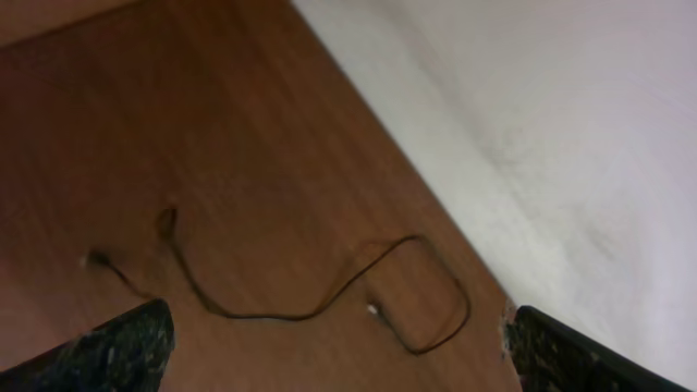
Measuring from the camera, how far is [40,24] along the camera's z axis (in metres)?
0.374

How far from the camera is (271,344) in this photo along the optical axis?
38.5 cm

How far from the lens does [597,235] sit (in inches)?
13.51

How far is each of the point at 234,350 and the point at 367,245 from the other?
7.56 inches

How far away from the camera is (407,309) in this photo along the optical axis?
1.468 ft

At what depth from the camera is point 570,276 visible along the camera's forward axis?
0.399 metres

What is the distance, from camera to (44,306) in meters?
0.327

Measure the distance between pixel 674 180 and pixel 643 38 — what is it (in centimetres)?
11.1

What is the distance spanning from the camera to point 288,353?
1.276ft

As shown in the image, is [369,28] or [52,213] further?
[369,28]

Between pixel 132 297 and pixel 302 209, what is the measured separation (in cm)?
19.9

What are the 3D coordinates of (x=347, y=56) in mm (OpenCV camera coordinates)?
(-2, -189, 475)

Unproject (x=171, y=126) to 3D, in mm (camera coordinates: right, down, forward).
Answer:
(-203, -80, 402)

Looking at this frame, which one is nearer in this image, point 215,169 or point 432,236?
point 215,169

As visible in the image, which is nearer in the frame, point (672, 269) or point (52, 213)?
point (672, 269)

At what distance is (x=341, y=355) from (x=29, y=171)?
14.82 inches

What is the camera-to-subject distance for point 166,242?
0.373 m

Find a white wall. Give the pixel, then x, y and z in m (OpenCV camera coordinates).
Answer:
[523, 132], at (0.169, -0.063, 0.342)
